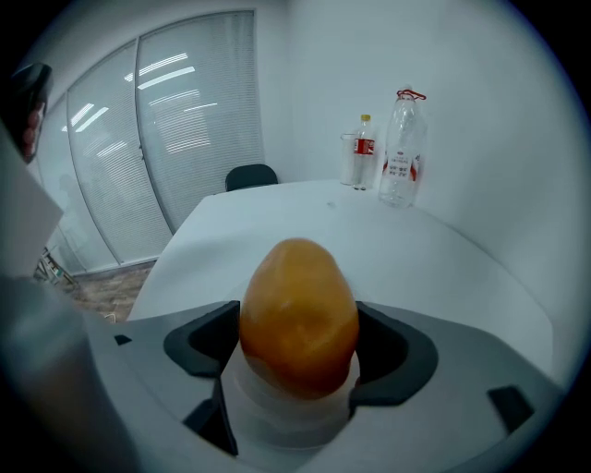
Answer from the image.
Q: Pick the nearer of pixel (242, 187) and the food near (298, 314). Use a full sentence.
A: Depth-wise, of pixel (242, 187) and the food near (298, 314), the nearer is the food near (298, 314).
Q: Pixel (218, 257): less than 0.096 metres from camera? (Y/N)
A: N
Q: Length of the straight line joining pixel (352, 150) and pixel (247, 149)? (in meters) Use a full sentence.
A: Measured in 3D, the distance from pixel (352, 150) to pixel (247, 149) is 1.061 metres.
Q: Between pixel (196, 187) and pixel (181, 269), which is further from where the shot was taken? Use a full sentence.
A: From the camera's viewpoint, the farther of pixel (181, 269) and pixel (196, 187) is pixel (196, 187).
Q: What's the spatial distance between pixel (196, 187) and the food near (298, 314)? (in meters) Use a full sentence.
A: A string stretched from pixel (196, 187) to the food near (298, 314) would measure 1.543 metres.
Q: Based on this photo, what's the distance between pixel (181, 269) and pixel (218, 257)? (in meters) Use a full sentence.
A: The distance of pixel (181, 269) from pixel (218, 257) is about 0.065 metres.
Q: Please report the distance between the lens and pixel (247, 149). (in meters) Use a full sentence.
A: In camera coordinates, pixel (247, 149) has a depth of 1.128 metres.
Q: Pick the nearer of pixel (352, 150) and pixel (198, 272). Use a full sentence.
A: Between pixel (352, 150) and pixel (198, 272), the one closer to the camera is pixel (198, 272).
